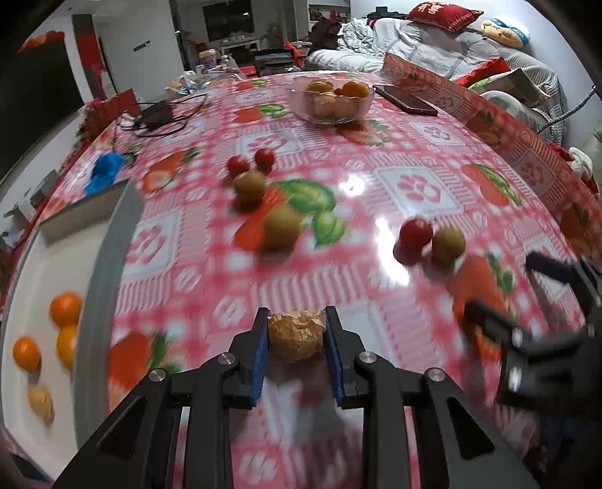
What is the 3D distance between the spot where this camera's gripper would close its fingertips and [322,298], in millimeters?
20

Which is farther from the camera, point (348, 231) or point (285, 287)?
point (348, 231)

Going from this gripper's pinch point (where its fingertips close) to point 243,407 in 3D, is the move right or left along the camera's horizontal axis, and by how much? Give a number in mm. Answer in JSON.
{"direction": "left", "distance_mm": 17}

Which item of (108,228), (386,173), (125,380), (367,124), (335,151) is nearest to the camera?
(125,380)

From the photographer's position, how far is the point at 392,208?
0.566ft

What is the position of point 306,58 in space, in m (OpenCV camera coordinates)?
(0.133, -2.237, 1.890)

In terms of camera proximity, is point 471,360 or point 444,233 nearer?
point 471,360

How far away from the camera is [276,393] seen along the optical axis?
10.5 cm

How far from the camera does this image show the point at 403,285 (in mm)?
134

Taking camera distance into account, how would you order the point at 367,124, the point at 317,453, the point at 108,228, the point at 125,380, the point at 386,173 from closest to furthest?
the point at 317,453, the point at 125,380, the point at 108,228, the point at 386,173, the point at 367,124

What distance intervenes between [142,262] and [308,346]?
14.9cm

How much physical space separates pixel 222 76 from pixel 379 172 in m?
0.89

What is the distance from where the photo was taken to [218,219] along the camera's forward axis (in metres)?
0.18

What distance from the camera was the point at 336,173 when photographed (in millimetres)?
202

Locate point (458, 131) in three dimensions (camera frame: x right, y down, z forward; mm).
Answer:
(271, -207, 270)

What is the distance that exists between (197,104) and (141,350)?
0.52 metres

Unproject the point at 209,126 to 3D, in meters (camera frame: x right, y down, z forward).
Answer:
(-0.133, -0.203, 0.302)

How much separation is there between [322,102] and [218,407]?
0.30 meters

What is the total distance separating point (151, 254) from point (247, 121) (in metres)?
0.24

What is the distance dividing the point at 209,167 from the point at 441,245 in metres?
0.23

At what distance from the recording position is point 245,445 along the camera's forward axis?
0.09m

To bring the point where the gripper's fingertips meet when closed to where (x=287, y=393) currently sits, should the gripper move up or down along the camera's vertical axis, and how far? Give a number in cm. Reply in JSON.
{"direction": "down", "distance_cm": 3.6}

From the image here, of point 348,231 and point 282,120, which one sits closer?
point 348,231

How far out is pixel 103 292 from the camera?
4.91 inches

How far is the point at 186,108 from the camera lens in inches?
16.01

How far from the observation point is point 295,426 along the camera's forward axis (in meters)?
0.09

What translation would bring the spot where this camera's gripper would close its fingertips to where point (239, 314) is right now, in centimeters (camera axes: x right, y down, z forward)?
(-3.2, 0.0, 0.1)
